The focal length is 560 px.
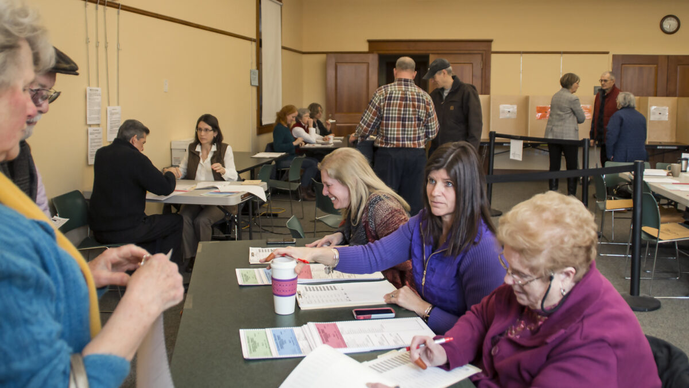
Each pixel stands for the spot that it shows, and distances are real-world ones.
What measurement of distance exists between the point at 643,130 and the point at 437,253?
6.04 meters

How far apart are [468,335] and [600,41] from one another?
401 inches

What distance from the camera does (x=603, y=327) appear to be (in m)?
1.21

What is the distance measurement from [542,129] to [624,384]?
8.97 meters

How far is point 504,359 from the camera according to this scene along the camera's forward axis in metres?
1.41

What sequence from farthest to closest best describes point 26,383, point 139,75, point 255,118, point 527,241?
1. point 255,118
2. point 139,75
3. point 527,241
4. point 26,383

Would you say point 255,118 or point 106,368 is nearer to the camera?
point 106,368

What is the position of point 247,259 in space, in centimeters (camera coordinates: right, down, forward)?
(-42, 28, 243)

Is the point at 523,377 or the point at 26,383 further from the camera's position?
the point at 523,377

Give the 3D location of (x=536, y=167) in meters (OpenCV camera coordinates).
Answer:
(3.41, -0.47, 9.98)

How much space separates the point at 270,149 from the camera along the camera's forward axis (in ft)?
26.1

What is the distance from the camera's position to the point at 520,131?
9.75 metres

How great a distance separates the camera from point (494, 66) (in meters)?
10.4

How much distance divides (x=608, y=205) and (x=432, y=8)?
6.26 m

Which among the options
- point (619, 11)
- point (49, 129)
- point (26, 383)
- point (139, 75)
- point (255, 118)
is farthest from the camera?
point (619, 11)

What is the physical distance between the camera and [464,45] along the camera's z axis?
411 inches

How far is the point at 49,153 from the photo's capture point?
4051 mm

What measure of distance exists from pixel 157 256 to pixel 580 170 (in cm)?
270

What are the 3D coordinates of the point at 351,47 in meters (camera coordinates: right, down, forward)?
(0.14, -2.76, 10.65)

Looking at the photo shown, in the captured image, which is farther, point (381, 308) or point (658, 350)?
point (381, 308)

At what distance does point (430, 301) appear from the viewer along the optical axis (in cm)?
198

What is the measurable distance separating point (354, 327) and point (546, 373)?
59 centimetres

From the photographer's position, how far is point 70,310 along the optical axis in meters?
0.89
